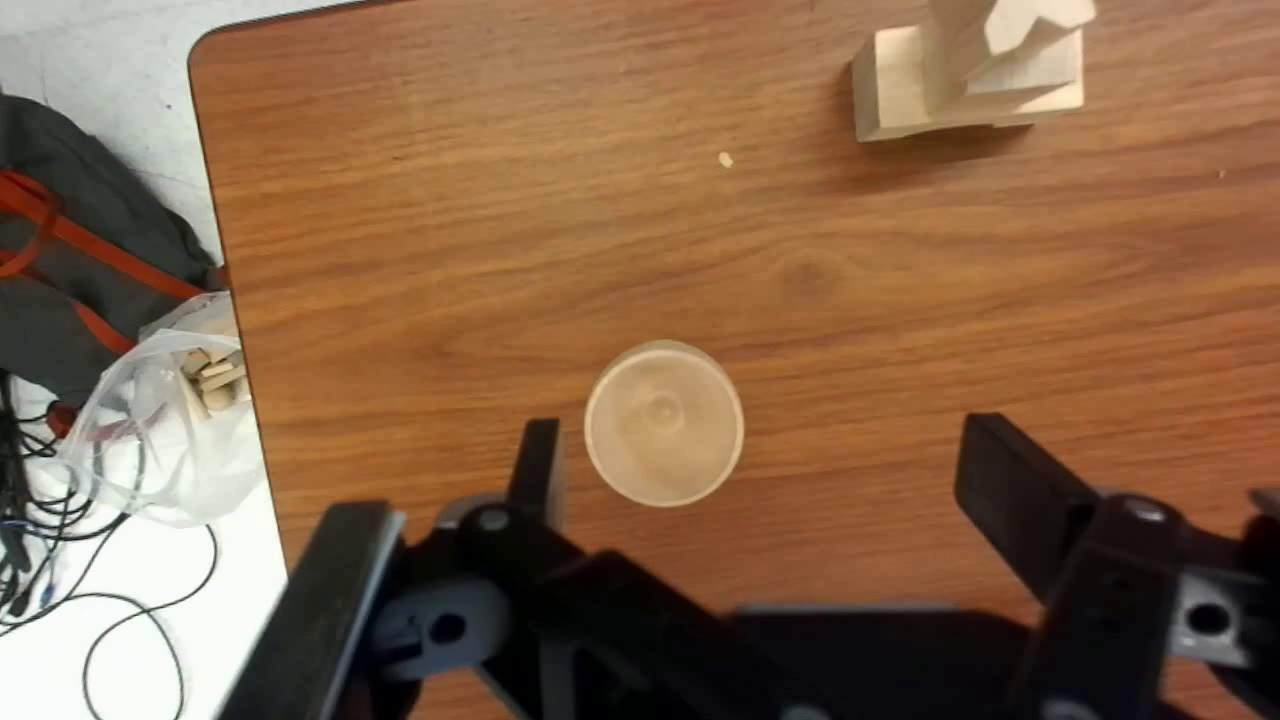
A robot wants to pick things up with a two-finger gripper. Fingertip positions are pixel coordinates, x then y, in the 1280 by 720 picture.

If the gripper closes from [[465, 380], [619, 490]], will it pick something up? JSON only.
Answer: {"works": false, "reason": "finger_hits_object"}

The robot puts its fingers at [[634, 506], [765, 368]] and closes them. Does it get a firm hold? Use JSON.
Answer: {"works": true}

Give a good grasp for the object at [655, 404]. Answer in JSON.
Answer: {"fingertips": [[563, 392], [770, 431]]}

